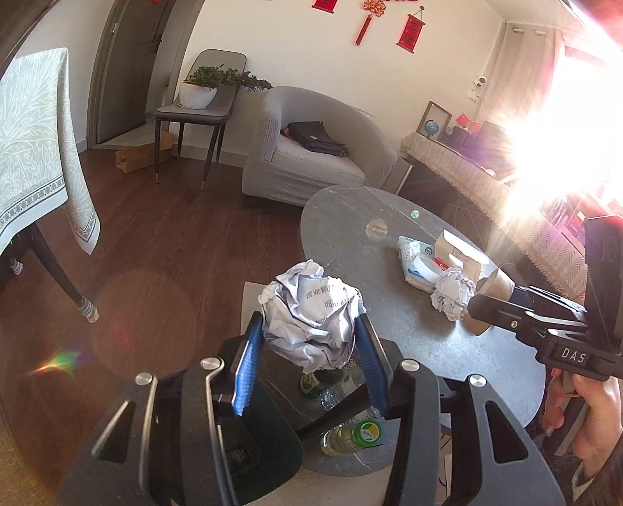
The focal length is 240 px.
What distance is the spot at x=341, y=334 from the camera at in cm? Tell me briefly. 10.3cm or so.
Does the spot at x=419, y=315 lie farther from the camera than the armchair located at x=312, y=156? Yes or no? no
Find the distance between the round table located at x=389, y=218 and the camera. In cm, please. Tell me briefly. Looks like 36.8cm.
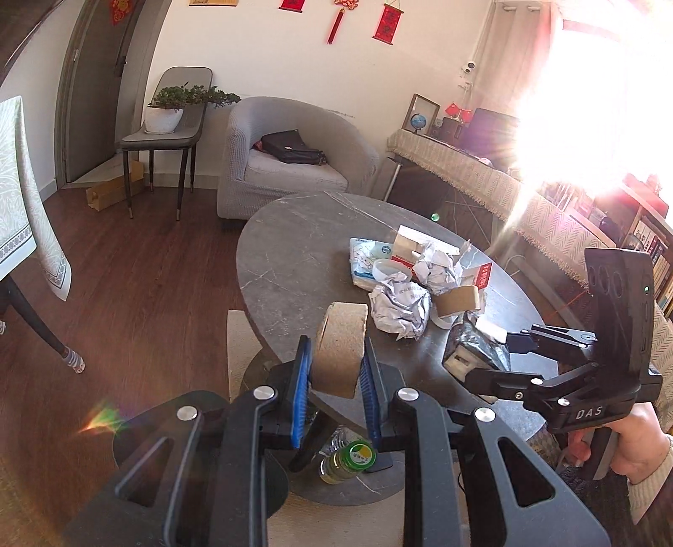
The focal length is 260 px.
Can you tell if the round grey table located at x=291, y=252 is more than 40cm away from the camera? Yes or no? no
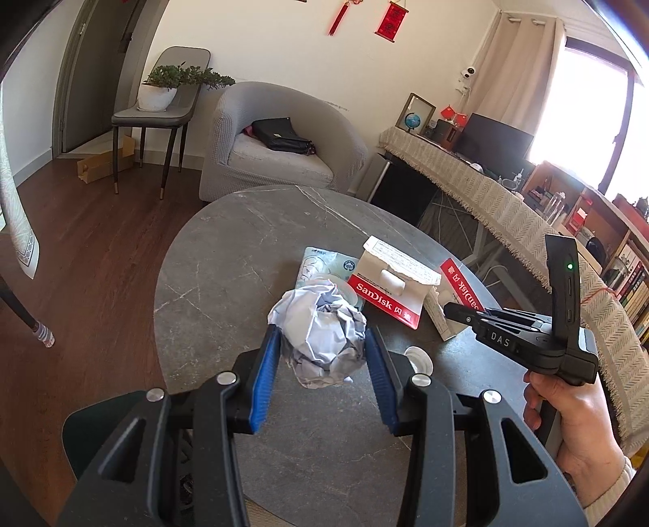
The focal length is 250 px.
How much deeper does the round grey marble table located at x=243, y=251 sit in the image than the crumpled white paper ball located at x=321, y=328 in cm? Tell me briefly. Around 11.2cm, I think.
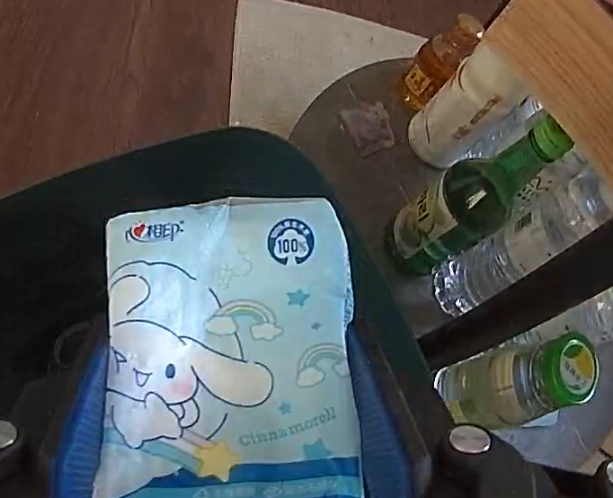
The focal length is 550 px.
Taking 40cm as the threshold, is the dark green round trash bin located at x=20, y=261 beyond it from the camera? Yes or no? no
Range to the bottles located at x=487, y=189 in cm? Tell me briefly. Estimated at 40.5cm.
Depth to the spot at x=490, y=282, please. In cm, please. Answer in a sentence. It's roughly 45.8cm from the lens.
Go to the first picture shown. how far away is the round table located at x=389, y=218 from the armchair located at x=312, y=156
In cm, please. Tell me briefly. About 83.3cm.
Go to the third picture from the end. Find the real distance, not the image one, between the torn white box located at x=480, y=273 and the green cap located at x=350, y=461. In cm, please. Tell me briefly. approx 31.4cm
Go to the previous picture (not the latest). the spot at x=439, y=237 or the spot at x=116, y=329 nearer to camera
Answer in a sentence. That's the spot at x=116, y=329.
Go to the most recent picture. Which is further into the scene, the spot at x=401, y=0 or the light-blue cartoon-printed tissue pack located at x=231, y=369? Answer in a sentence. The spot at x=401, y=0 lies farther out.
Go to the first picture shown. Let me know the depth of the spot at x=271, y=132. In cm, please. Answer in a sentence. It's about 90.3cm away.
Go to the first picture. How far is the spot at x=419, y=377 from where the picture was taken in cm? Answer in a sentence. It's about 6.7cm away.
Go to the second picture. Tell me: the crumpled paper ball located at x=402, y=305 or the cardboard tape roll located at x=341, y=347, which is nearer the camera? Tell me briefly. the cardboard tape roll
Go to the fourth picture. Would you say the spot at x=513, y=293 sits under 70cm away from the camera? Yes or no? yes
